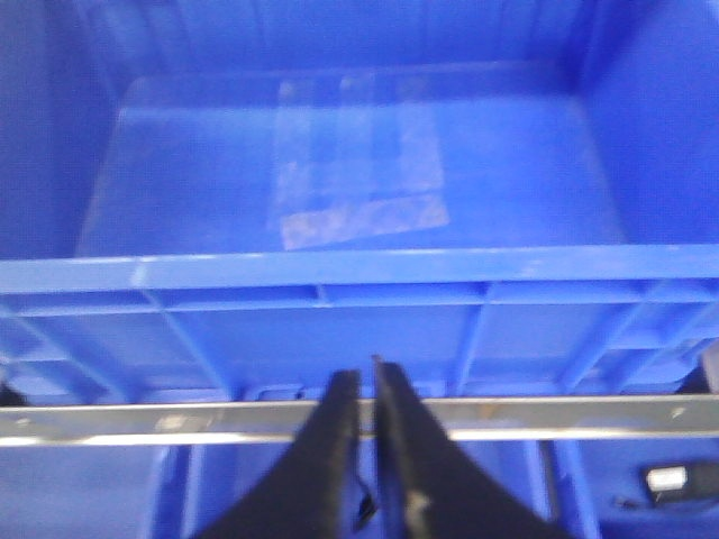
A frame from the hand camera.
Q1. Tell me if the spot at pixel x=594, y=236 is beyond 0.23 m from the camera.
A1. yes

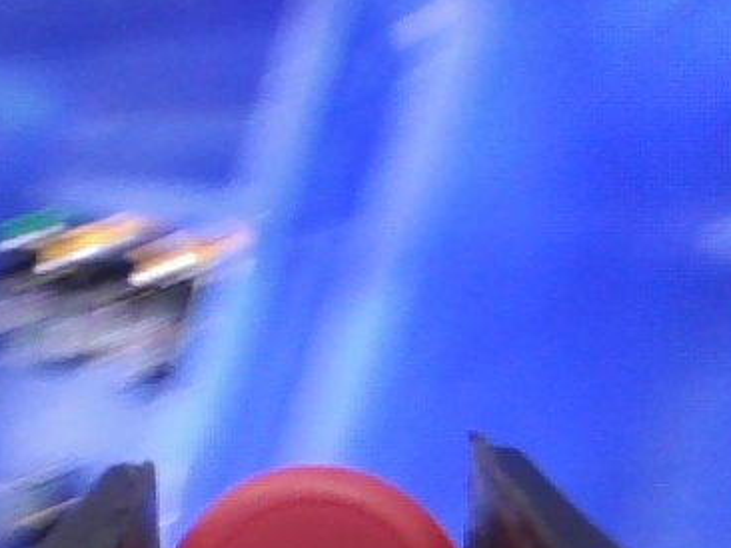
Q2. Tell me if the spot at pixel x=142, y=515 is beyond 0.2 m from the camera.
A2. no

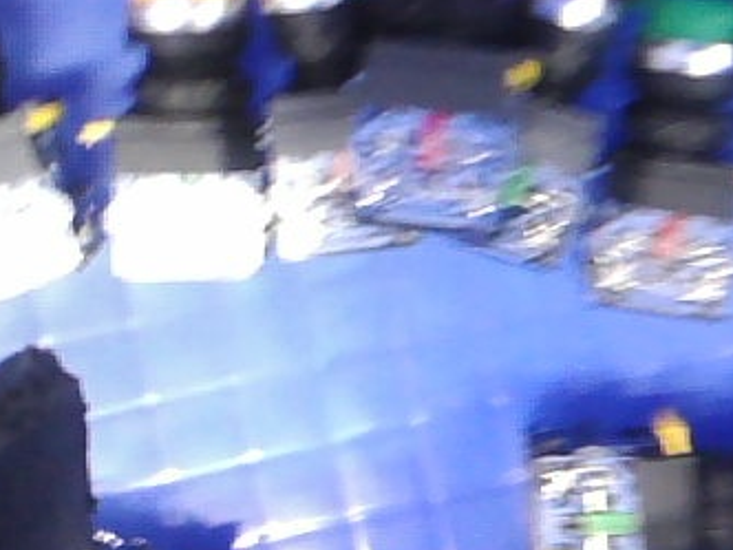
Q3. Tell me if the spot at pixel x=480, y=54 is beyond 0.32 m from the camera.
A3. no

